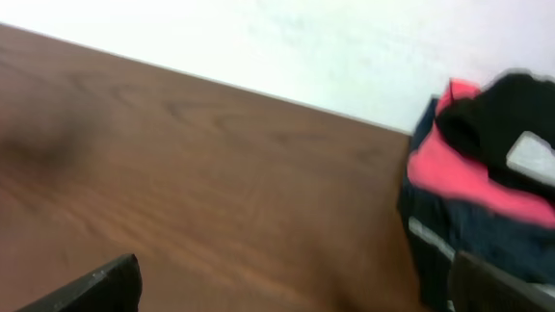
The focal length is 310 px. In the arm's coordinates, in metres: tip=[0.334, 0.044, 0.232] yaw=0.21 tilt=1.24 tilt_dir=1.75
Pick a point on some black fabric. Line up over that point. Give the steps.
Black fabric: at (524, 104)
Where the gripper would land: below the picture
Error right in the picture ≈ 0.265 m
Error up in the picture ≈ 0.252 m
Picture right, in the arm's axes = (cos(yaw), sin(yaw)) = (cos(0.21), sin(0.21)) = (0.978, 0.208)
Picture up, in the arm's axes = (-sin(yaw), cos(yaw)) = (-0.208, 0.978)
Move = error right × picture right + error up × picture up = 0.265 × (0.978, 0.208) + 0.252 × (-0.208, 0.978) = (0.207, 0.302) m
New position = tip + move = (0.334, 0.044) + (0.207, 0.302) = (0.541, 0.346) m
Length of the move = √(0.207² + 0.302²) = 0.366 m
Already lined up (within 0.02 m)? 0.366 ≥ 0.02, so no
